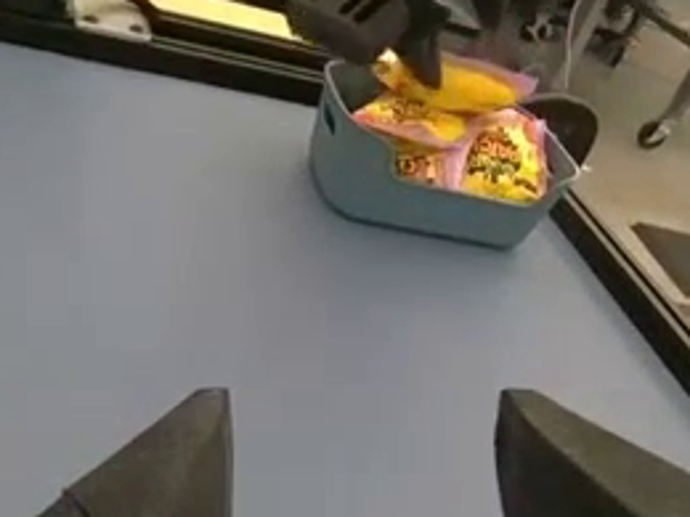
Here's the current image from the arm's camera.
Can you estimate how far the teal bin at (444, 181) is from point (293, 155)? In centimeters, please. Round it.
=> 10 cm
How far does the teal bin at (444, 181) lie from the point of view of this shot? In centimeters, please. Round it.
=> 50 cm
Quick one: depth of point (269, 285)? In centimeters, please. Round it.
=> 42 cm
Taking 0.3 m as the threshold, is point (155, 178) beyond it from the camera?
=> Yes
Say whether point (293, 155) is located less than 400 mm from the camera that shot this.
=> No
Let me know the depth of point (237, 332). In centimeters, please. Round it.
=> 38 cm
